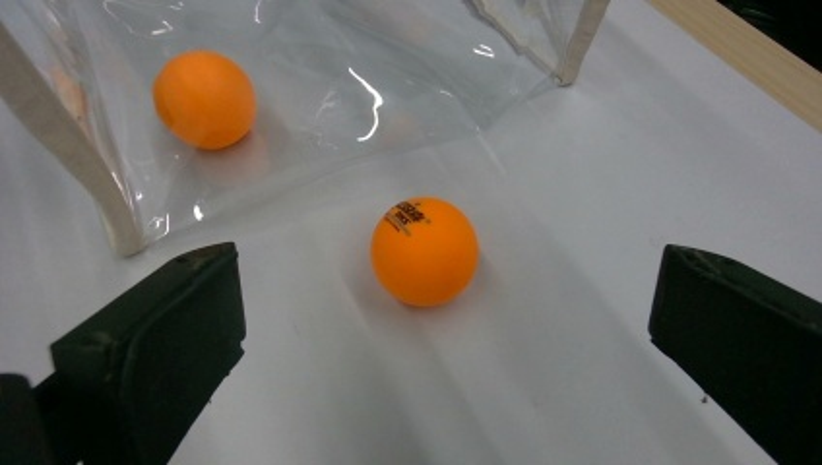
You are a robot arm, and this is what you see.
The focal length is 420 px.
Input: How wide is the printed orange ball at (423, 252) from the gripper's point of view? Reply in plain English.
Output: Somewhere near 38 mm.
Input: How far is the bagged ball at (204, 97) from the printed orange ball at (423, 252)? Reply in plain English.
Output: Roughly 109 mm.
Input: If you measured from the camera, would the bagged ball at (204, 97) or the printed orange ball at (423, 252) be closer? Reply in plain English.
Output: Closer: the printed orange ball
